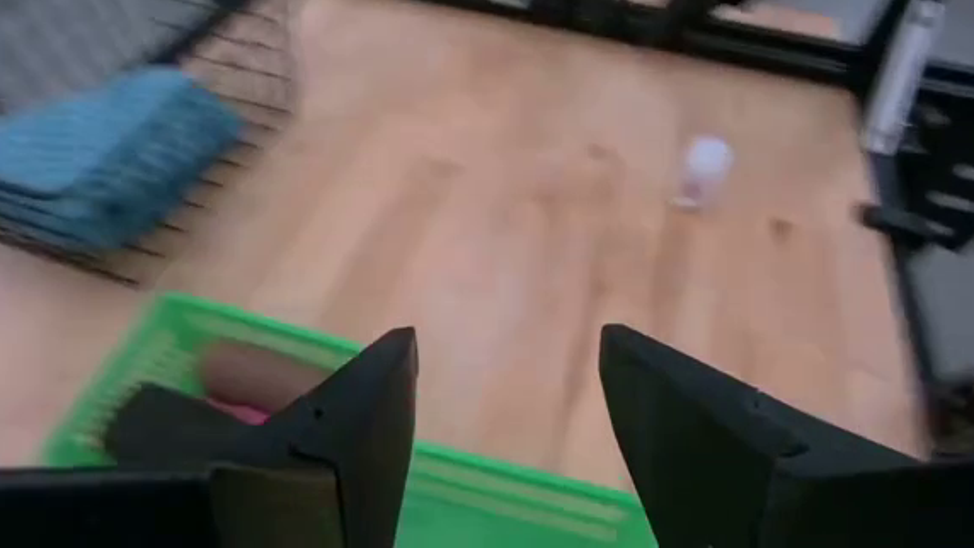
**Question:** When laying out callouts, which side of the brown roll, right or left, is farther from the gripper?
A. left
B. right
**Answer:** A

**Question:** Pick the item nearer the photo's left edge: the brown roll or the small white bottle at (710, 157)?
A. the brown roll
B. the small white bottle
**Answer:** A

**Question:** Sweeping a ruler's edge bottom-to-top across the picture, which object does it meet first, the small white bottle at (710, 157) or the brown roll?
A. the brown roll
B. the small white bottle
**Answer:** A

